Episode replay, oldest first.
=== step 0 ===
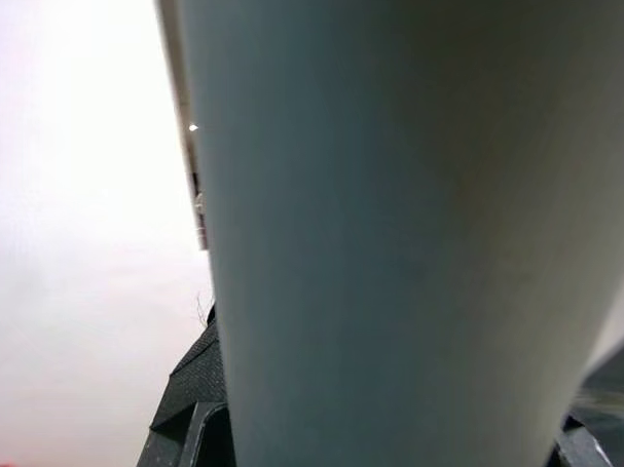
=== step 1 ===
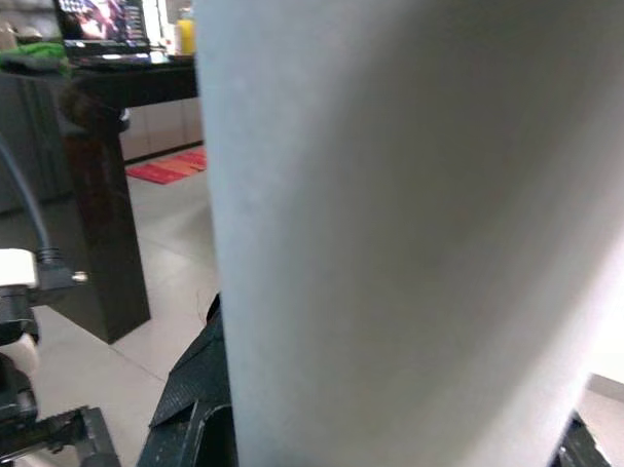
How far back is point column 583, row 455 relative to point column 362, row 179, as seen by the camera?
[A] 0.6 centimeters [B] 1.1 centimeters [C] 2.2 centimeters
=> [C] 2.2 centimeters
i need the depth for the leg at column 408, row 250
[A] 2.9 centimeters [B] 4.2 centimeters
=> [B] 4.2 centimeters
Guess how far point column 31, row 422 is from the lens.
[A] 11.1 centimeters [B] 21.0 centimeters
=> [B] 21.0 centimeters
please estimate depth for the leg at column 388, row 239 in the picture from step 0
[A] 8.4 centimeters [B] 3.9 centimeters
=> [B] 3.9 centimeters
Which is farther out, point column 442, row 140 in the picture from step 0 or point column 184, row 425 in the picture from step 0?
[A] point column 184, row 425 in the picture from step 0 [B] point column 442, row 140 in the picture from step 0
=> [A] point column 184, row 425 in the picture from step 0
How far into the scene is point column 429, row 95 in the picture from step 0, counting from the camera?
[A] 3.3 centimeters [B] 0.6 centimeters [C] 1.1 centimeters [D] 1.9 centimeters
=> [A] 3.3 centimeters
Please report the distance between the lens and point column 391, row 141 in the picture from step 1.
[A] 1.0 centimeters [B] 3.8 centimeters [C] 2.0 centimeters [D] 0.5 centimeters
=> [B] 3.8 centimeters
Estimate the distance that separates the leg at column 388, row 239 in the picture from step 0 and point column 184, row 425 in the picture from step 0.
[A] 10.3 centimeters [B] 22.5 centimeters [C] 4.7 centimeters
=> [C] 4.7 centimeters
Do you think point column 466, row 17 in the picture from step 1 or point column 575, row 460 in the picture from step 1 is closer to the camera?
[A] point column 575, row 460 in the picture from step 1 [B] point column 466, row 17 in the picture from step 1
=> [B] point column 466, row 17 in the picture from step 1
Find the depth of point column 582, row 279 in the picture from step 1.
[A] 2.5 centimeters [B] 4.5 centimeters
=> [B] 4.5 centimeters
